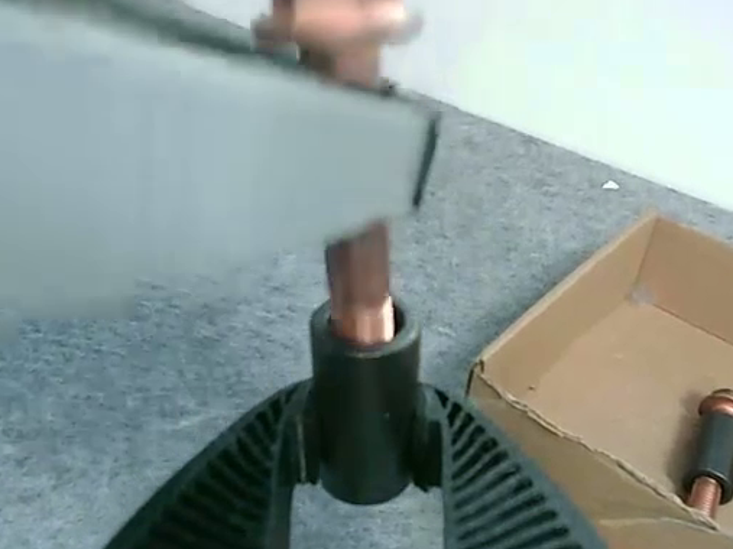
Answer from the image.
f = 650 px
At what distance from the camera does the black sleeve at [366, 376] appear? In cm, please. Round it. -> It's about 11 centimetres away.
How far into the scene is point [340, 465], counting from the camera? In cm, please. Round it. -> 12 centimetres, roughly.
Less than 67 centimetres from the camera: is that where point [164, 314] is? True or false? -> true
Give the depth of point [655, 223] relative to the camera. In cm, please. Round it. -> I'd say 32 centimetres.
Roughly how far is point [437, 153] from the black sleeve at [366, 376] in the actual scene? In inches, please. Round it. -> About 15 inches.
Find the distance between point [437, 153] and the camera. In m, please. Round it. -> 0.47 metres, roughly.
